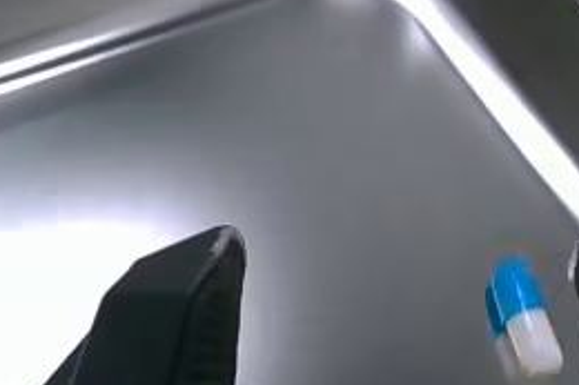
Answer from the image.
[request] Tell me how long the blue-white capsule is, end to end. Measure in cm.
[reply] 2.2
[request] Tell me the distance from the viewpoint to the blue-white capsule. Measure in cm.
[reply] 15.4
